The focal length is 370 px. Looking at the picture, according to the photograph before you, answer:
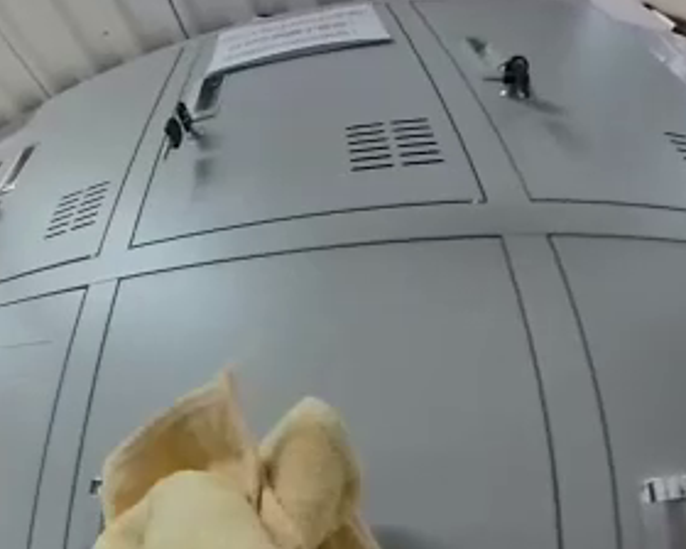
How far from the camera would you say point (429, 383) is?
180 mm

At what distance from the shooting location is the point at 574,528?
134mm

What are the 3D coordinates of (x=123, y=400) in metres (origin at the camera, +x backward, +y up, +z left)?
(-0.184, -0.071, 0.129)

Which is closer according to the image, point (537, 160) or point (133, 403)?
point (133, 403)

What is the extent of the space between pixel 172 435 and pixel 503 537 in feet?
0.48

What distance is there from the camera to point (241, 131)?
33.5cm

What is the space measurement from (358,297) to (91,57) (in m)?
1.85

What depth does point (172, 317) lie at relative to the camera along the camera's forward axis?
21.7 centimetres

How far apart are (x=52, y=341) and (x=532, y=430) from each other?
30.9 cm

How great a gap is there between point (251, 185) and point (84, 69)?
1752 millimetres

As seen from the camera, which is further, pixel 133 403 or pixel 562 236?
pixel 562 236

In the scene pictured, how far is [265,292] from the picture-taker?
0.22 m

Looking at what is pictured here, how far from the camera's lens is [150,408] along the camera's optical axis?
7.10 inches

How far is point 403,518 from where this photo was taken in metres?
0.14

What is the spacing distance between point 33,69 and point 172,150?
69.06 inches

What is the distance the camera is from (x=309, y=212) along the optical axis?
261 mm

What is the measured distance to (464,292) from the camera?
21.1 cm

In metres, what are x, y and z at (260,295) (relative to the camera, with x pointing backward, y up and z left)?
(-0.221, -0.012, 0.049)

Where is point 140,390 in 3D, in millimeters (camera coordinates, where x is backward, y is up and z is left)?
(-187, -65, 118)

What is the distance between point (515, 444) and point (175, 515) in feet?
0.51

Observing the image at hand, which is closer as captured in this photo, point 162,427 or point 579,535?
point 162,427

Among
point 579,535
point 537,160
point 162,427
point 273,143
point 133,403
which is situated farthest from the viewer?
point 273,143

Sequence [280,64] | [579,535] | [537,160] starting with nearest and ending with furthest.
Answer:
1. [579,535]
2. [537,160]
3. [280,64]
